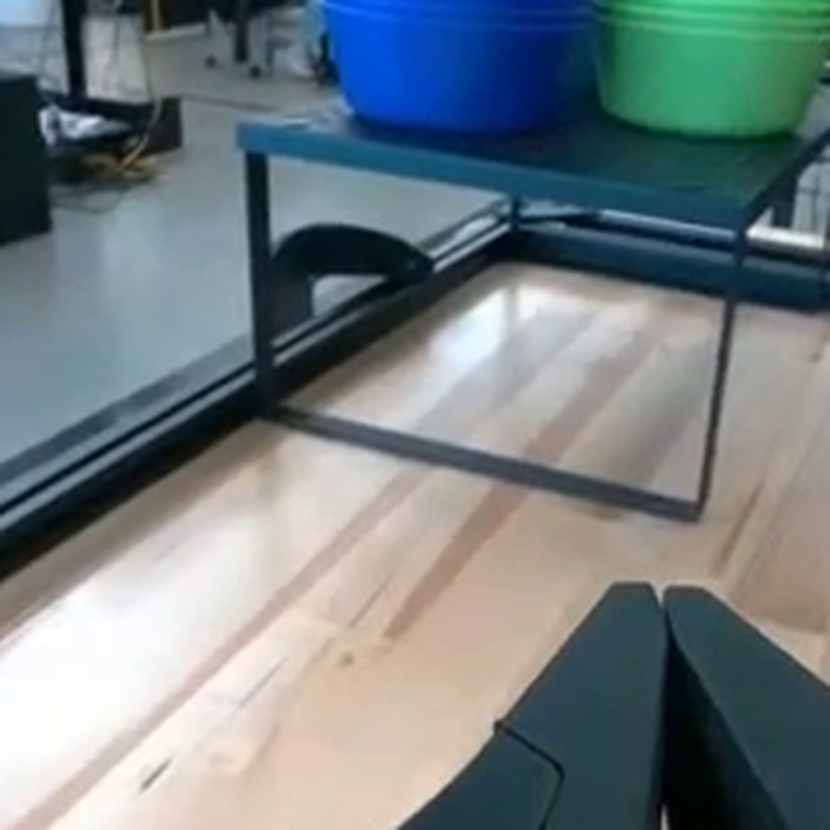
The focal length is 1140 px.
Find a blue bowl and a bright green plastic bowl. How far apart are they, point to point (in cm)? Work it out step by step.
Blue bowl: at (450, 75), depth ≈ 45.0 cm
Bright green plastic bowl: at (716, 85), depth ≈ 49.1 cm
Gap across the image ≈ 11.1 cm
Depth gap = 49.1 − 45.0 = 4.1 cm
Straight-line distance = √(gap across the image² + depth gap²) = √(11.1² + 4.1²) = 11.8 cm
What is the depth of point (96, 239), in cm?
315.5
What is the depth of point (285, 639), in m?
0.38
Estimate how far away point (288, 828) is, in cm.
30.6
